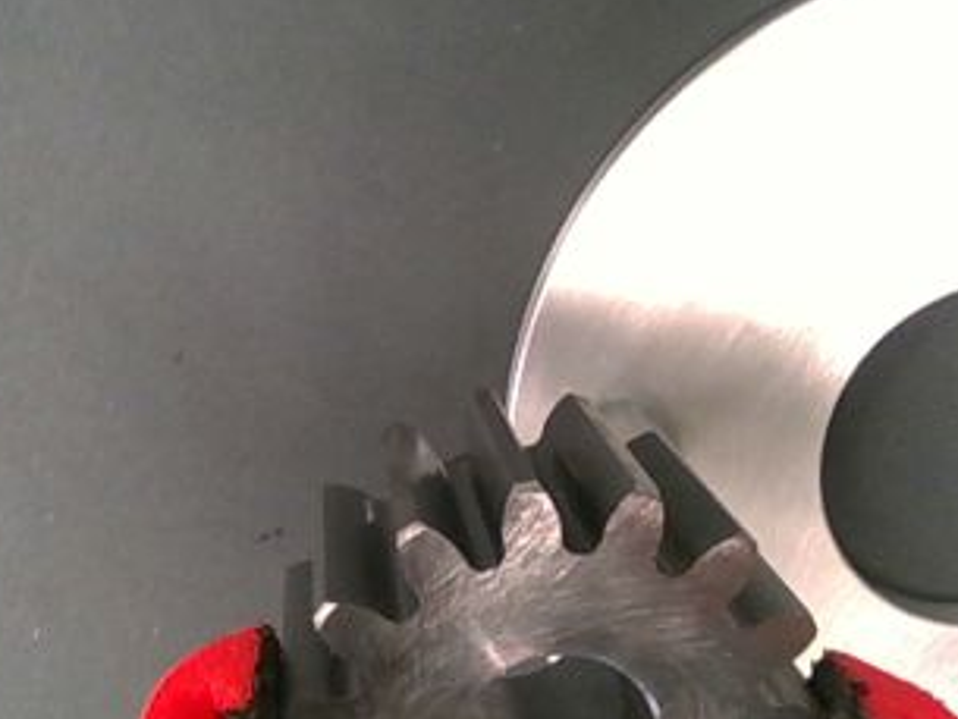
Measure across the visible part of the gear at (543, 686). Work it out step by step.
Real size ≈ 3.8 cm
Opposite edges: (296, 686), (802, 686)
Size in pixels = 802 - 296 = 506 px
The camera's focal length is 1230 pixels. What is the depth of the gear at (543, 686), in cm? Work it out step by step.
Depth = focal length · real size / size in pixels = 1230 · 3.8 / 506 = 9.2 cm
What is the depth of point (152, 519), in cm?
17.2
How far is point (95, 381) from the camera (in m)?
0.17
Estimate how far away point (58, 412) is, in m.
0.17
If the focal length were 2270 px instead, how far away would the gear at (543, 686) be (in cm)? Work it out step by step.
Depth = focal length · real size / size in pixels = 2270 · 3.8 / 506 = 17.0 cm
